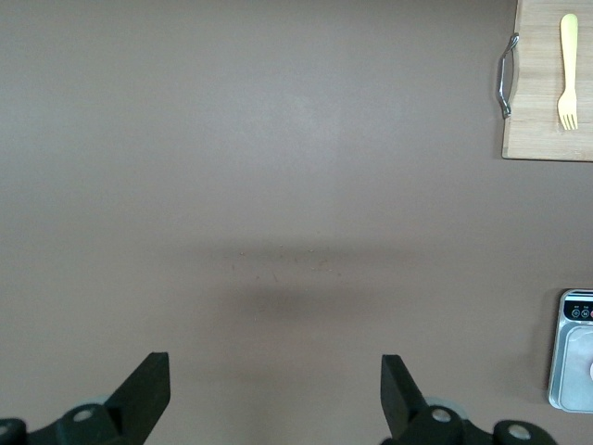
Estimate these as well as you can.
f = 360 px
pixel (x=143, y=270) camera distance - 58.6 cm
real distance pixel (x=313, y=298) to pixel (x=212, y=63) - 39.7 cm
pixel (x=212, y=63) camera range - 53.6 cm
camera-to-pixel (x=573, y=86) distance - 51.7 cm
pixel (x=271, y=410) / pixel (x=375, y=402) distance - 17.9 cm
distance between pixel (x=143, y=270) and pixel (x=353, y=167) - 37.7 cm
